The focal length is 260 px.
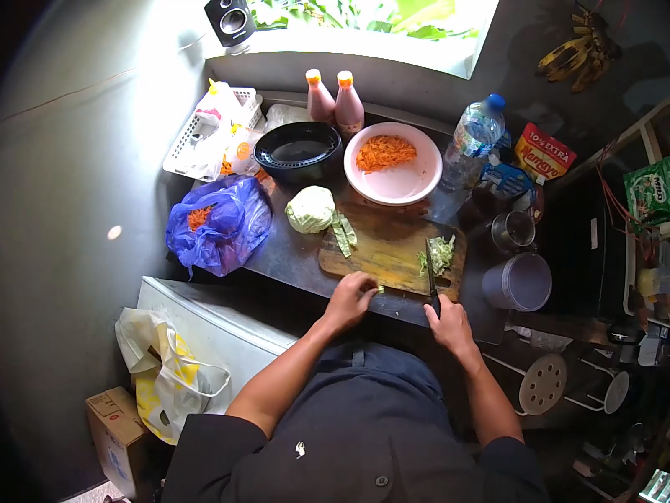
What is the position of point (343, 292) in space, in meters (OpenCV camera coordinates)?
(0.016, 0.081, 0.508)

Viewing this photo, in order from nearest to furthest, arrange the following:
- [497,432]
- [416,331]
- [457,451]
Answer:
[457,451], [497,432], [416,331]

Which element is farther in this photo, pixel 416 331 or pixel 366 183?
pixel 416 331

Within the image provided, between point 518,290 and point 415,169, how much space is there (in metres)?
0.40

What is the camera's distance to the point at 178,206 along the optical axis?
22.30 inches

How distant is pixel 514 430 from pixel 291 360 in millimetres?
436

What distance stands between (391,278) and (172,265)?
748 millimetres

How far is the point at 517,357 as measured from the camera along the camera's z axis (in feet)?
4.20

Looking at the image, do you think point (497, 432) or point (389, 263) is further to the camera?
point (389, 263)

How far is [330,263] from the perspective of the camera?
24.02 inches

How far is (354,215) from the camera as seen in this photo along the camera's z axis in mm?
626

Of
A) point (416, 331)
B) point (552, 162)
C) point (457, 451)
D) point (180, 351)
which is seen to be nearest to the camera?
point (457, 451)

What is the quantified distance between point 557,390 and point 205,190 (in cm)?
161.2

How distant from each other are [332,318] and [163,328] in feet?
1.30

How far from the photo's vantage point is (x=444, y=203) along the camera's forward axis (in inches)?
30.73

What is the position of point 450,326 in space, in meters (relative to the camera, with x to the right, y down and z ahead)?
(0.224, 0.150, 0.455)

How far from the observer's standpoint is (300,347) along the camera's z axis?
449mm

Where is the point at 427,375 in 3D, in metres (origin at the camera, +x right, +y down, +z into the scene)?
(0.191, 0.265, 0.474)

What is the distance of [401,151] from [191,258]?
1.893ft

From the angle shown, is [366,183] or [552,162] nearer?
[552,162]

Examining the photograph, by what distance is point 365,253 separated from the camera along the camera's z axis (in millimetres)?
601

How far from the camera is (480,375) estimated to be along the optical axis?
384 mm

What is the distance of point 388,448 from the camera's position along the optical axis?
21.7cm
